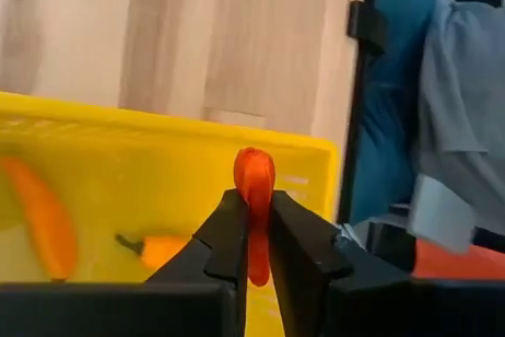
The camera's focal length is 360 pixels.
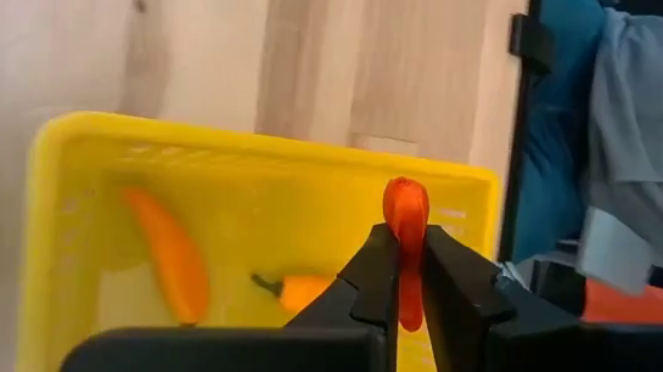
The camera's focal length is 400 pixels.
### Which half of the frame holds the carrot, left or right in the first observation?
left

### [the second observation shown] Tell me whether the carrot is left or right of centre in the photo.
left

